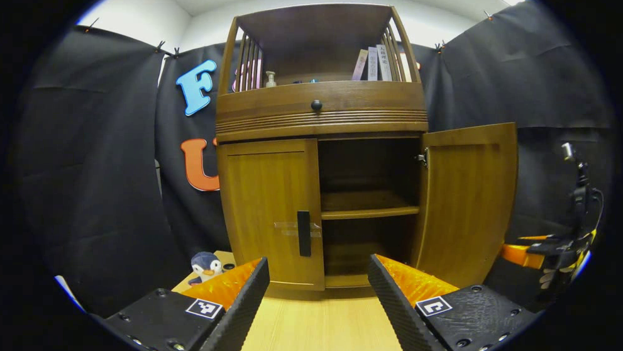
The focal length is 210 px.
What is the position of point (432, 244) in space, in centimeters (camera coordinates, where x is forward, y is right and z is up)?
(39.9, 29.0, -19.2)

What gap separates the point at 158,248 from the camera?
0.71m

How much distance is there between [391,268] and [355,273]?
1.843ft

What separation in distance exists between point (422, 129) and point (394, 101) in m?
0.10

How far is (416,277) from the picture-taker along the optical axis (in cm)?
9.9

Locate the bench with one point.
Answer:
(324, 336)

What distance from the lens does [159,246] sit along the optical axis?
0.72 metres

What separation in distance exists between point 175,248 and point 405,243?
3.498ft

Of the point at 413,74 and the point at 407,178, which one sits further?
the point at 407,178

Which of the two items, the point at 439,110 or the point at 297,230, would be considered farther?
the point at 439,110

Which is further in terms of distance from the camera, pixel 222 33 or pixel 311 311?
pixel 222 33

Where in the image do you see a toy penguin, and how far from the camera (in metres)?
[208,265], 0.489 metres

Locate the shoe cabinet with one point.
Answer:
(324, 150)

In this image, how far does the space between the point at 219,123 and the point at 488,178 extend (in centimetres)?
60.0

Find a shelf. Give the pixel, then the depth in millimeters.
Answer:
[368, 212], 481 millimeters

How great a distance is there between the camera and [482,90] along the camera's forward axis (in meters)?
0.65

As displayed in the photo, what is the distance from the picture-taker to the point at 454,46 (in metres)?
0.71

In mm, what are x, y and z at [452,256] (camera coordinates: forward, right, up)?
(319, 296, -200)

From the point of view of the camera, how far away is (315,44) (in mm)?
672

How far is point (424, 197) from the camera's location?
435 millimetres

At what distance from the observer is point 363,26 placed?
52.7 cm
